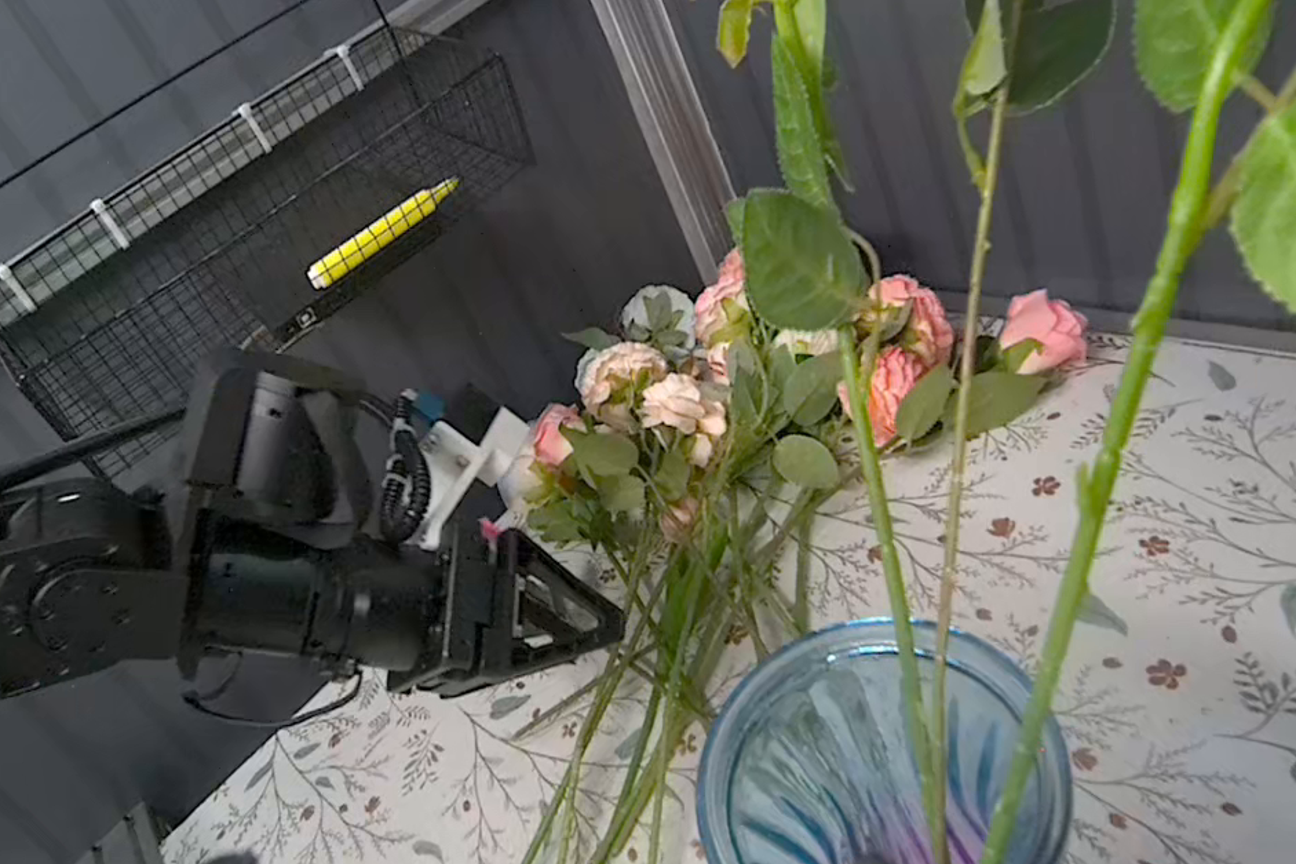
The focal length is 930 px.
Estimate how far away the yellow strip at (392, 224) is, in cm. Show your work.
Real size ≈ 12.1 cm
Edge pixels: (310, 282), (457, 179)
Size in the image = √((457 − 310)² + (282 − 179)²) = 179 px
Depth = focal length × real size / size in the image = 930 × 12.1 / 179 = 62.9 cm
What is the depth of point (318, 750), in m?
0.71
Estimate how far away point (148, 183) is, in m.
0.67
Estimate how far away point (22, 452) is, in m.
0.67
